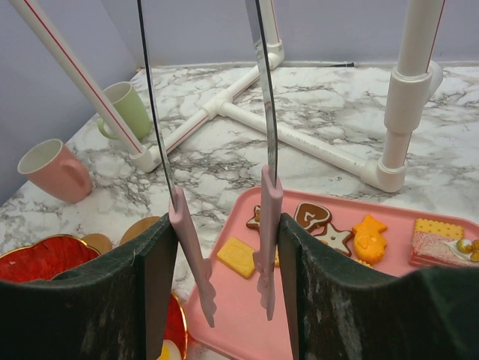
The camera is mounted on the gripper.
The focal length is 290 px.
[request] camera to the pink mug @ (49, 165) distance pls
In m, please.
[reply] about 0.477 meters
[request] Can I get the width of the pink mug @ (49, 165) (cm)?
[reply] about 7.8 centimeters
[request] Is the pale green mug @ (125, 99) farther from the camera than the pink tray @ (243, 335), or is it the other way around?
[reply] the pale green mug
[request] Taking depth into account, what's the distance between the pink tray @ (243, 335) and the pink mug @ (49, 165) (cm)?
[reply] about 40.6 centimeters
